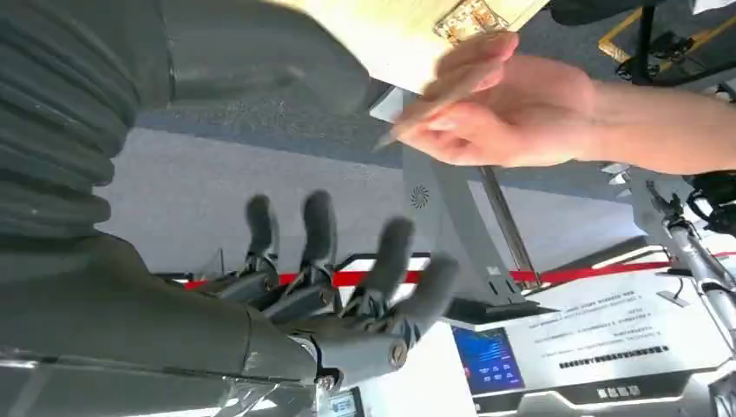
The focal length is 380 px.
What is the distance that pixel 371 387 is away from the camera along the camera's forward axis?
333.5cm

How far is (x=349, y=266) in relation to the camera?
3855 millimetres

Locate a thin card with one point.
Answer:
[428, 110]
